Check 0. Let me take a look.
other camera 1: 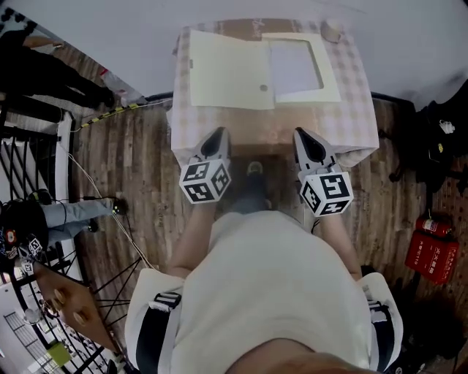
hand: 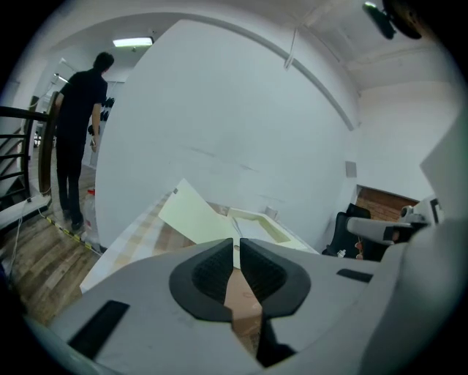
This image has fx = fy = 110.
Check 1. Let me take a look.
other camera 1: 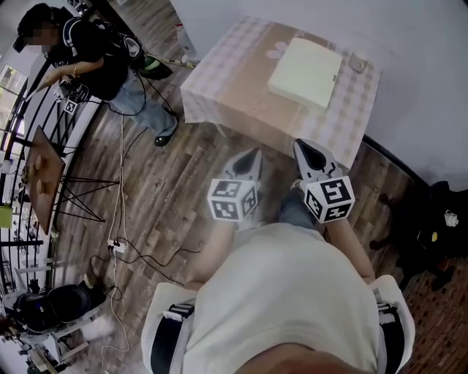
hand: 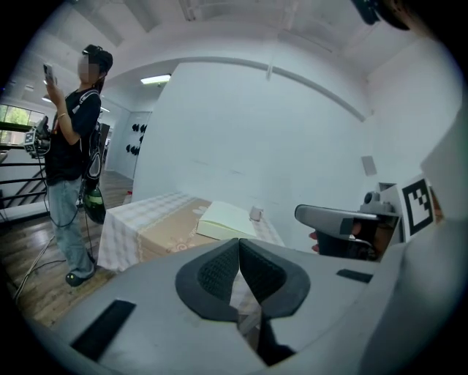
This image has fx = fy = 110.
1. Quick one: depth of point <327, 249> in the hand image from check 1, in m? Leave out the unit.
0.123
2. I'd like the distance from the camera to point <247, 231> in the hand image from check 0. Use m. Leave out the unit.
0.463
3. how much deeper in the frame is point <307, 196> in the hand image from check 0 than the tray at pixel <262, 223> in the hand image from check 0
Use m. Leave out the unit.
0.353
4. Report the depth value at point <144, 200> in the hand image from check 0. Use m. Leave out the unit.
0.571
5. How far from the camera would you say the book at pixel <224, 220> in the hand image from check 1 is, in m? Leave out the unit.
0.465
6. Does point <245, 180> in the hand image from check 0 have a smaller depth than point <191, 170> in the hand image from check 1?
Yes
